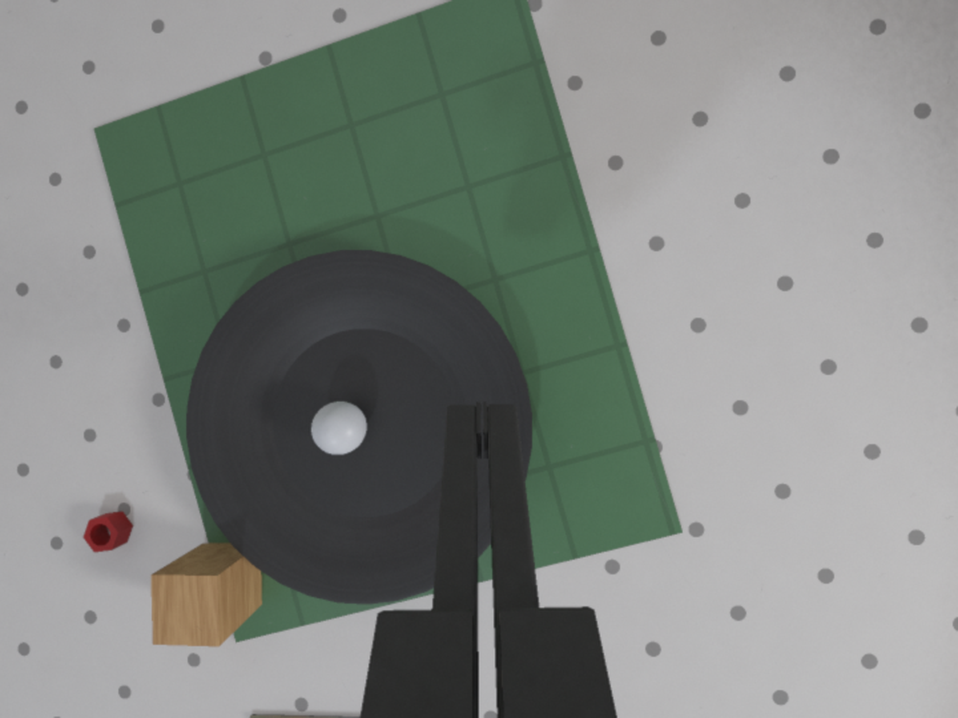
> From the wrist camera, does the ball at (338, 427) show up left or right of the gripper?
Left
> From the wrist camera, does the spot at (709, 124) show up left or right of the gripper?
Right
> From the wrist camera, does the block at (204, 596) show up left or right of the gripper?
Left
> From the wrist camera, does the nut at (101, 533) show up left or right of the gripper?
Left
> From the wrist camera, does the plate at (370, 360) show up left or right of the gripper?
Left
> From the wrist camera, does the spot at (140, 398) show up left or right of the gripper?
Left
